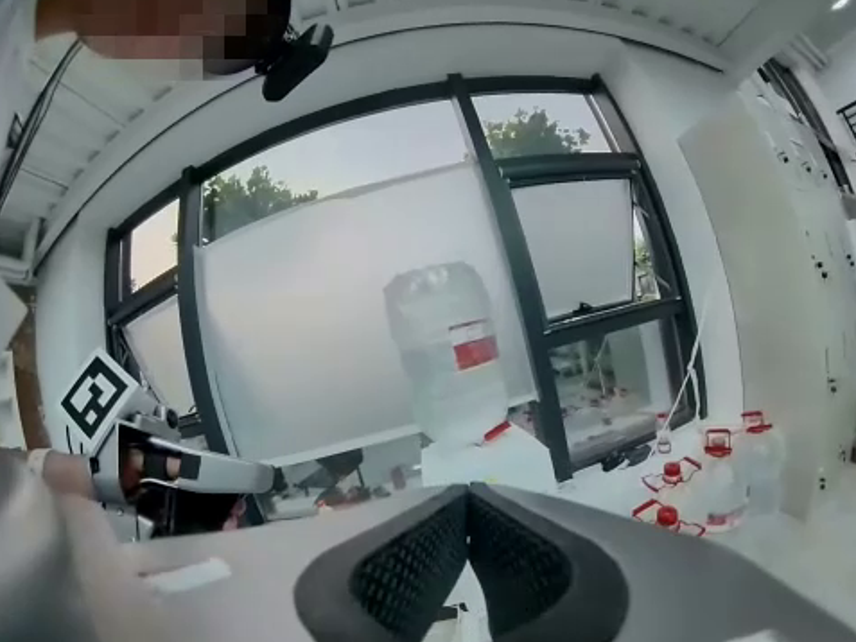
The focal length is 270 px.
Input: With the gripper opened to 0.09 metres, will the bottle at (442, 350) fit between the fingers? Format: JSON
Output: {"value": false}
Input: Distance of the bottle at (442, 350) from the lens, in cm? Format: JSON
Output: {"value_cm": 58.5}
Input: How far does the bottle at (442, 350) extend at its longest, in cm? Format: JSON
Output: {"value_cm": 42.5}
